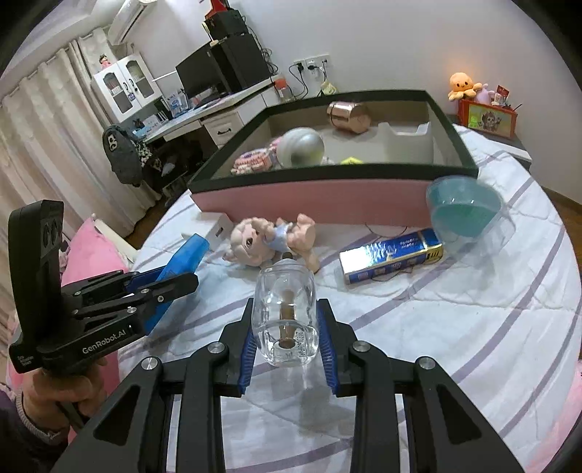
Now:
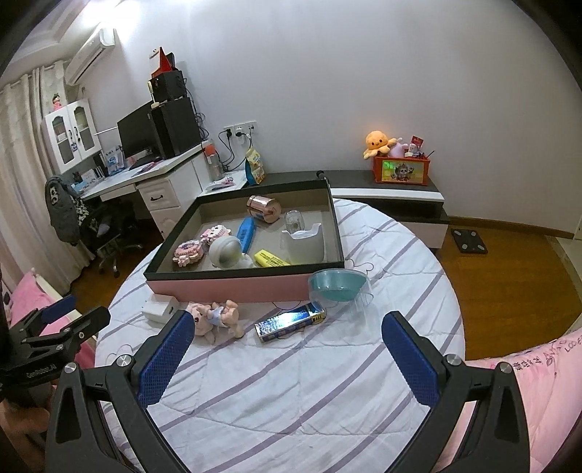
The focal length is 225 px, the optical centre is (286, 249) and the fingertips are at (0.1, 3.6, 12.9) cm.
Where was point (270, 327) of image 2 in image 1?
[363, 260]
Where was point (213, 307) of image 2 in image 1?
[276, 225]
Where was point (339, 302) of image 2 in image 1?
[460, 237]
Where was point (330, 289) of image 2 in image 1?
[464, 202]
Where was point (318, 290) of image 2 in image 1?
[444, 204]
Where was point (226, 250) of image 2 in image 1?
[301, 146]
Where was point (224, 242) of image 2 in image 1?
[298, 134]
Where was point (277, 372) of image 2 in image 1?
[367, 335]
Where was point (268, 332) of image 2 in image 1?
[359, 268]
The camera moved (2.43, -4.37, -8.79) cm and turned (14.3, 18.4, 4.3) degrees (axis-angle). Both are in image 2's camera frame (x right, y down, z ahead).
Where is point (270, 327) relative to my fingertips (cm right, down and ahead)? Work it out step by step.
Match in image 1: (363, 260)
Lens distortion: too large to triangulate
Depth by eye ≈ 24.1 cm
Right of the camera ≈ -1.8 cm
Down from the camera ≈ 8.7 cm
From the fingertips = (right, down, depth) - fingertips = (-1.8, 8.7, 24.1) - (0.1, 3.6, 12.9) = (-1.9, 5.1, 11.2) cm
If I closed now, would that point be between the fingertips? no
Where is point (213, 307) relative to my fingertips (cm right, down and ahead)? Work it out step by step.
Match in image 1: (276, 225)
Lens distortion: too large to triangulate
Depth by eye ≈ 26.9 cm
Right of the camera ≈ -9.3 cm
Down from the camera ≈ 7.4 cm
From the fingertips = (right, down, depth) - fingertips = (-9.3, 7.4, 26.9) - (0.1, 3.6, 12.9) = (-9.4, 3.8, 14.0) cm
If I closed now, would that point be between the fingertips? no
